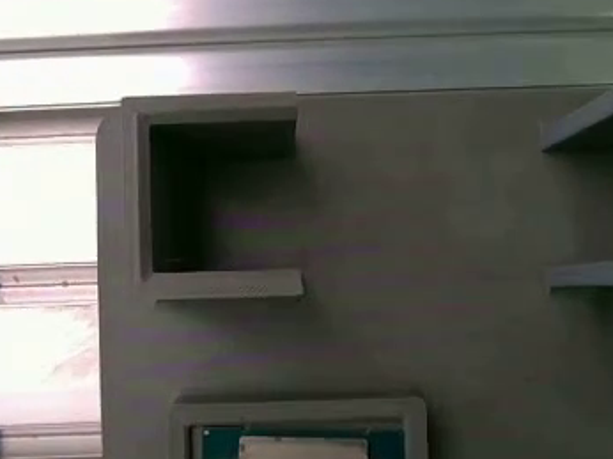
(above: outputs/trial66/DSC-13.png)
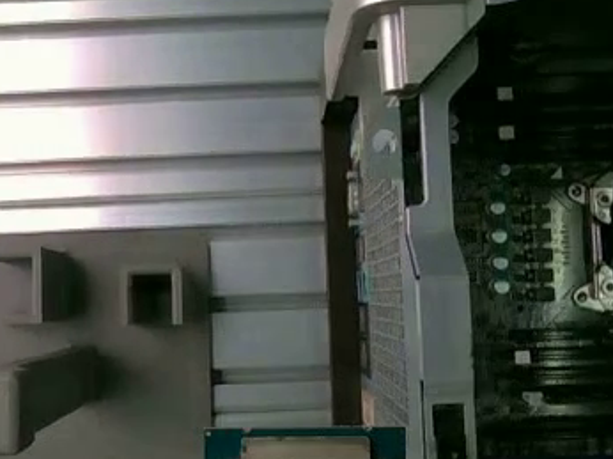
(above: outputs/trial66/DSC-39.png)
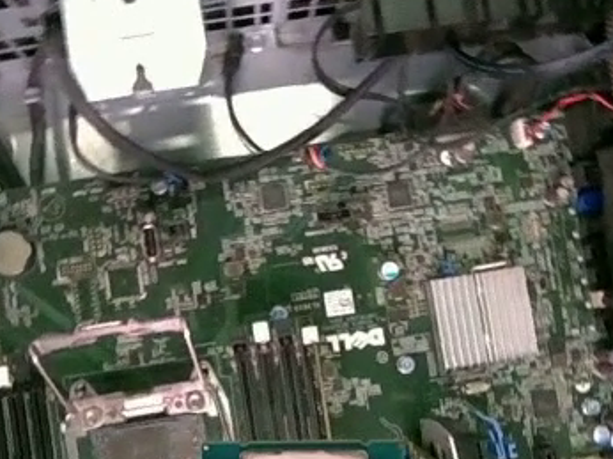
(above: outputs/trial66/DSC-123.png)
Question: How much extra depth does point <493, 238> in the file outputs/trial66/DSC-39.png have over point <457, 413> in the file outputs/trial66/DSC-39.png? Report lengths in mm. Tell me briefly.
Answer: by 152 mm

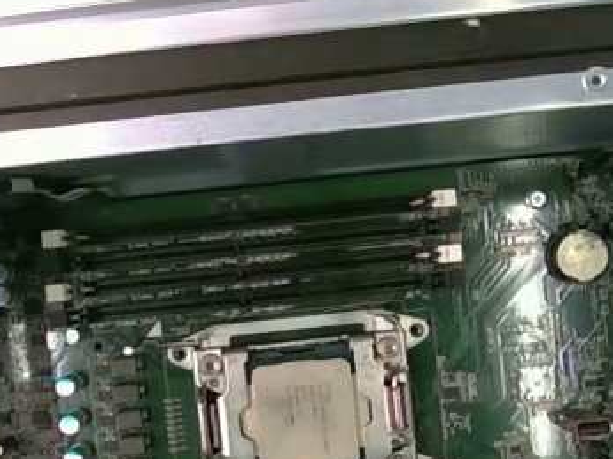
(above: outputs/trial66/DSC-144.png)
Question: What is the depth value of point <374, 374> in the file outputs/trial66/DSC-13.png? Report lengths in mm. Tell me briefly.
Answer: 169 mm.

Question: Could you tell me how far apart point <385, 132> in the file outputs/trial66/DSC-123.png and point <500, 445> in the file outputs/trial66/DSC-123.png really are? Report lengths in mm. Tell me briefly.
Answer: 155 mm or so.

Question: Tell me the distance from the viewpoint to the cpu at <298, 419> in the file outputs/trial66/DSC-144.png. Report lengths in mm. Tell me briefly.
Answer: Somewhere near 267 mm.

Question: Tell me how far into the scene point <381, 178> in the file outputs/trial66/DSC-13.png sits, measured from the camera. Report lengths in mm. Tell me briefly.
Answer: 173 mm.

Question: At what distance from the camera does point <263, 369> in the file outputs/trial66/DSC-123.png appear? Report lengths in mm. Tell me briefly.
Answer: 314 mm or so.

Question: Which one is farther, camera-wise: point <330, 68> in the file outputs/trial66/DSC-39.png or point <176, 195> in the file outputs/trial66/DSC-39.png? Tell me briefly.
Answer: Point <176, 195> in the file outputs/trial66/DSC-39.png is more distant.

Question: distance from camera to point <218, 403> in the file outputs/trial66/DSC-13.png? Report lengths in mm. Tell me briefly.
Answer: About 157 mm.

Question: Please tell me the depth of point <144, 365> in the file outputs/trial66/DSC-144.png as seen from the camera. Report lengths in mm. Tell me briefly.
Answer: About 274 mm from the camera.

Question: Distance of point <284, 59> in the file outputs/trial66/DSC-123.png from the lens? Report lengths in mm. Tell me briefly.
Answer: The camera is 350 mm from point <284, 59> in the file outputs/trial66/DSC-123.png.

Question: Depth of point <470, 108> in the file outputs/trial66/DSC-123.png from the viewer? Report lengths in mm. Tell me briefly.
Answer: 337 mm from the camera.

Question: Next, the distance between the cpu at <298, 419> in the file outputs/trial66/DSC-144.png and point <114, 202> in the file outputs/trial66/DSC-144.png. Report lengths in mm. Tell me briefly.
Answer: It's about 111 mm.

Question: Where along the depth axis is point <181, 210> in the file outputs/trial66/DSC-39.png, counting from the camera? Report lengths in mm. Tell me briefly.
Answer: Estimated at 391 mm.

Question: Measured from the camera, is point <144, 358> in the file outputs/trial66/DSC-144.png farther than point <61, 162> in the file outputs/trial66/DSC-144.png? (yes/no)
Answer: yes

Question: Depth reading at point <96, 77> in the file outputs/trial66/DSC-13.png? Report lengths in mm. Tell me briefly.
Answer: Somewhere near 178 mm.

